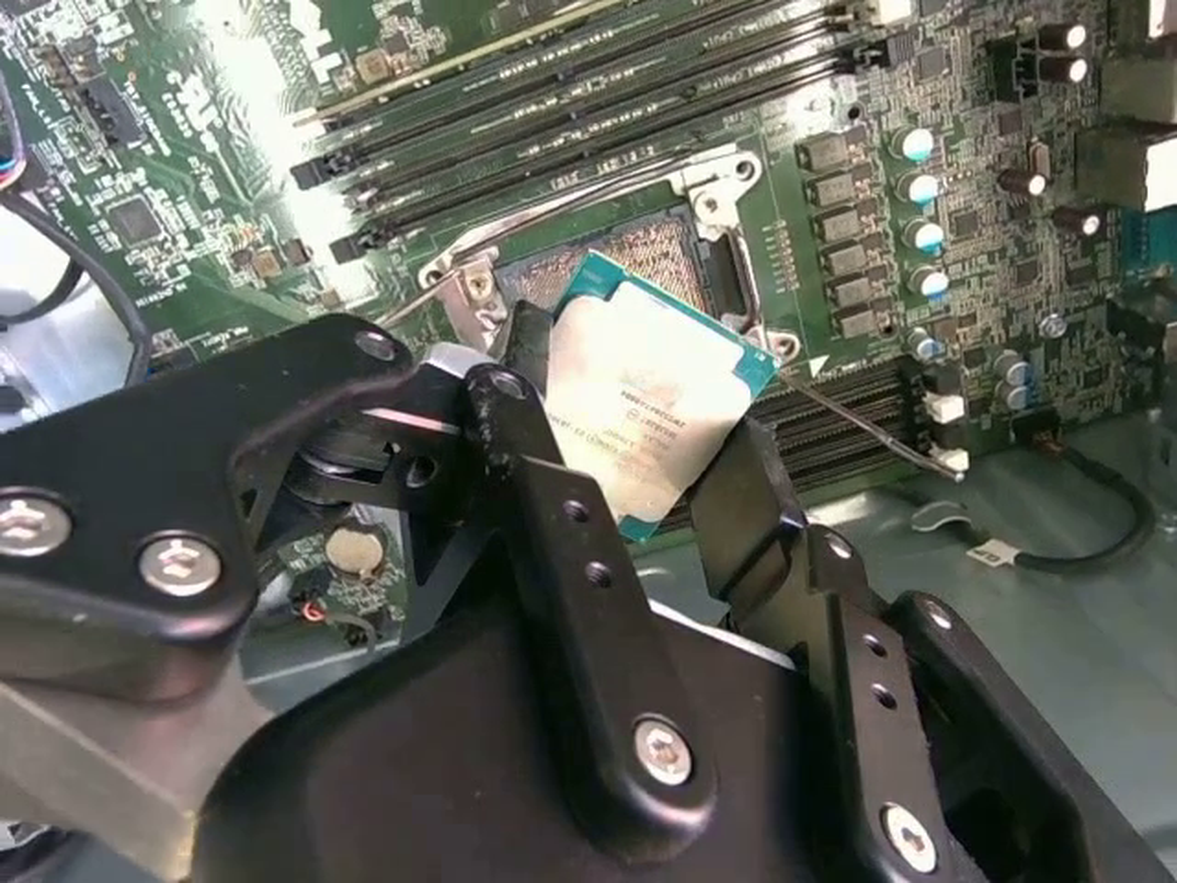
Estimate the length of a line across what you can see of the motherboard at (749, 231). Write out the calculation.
Real span ≈ 31.6 cm
Edges: (72, 231), (1163, 231)
Span in the image = 1163 − 72 = 1091 px
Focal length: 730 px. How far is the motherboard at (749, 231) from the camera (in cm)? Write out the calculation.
Depth = focal length × real span / span in the image = 730 × 31.6 / 1091 = 21.1 cm
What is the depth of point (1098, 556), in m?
0.201
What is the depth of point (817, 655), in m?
0.093
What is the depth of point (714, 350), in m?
0.143
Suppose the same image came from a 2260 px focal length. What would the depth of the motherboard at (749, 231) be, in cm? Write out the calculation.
Depth = focal length × real span / span in the image = 2260 × 31.6 / 1091 = 65.5 cm
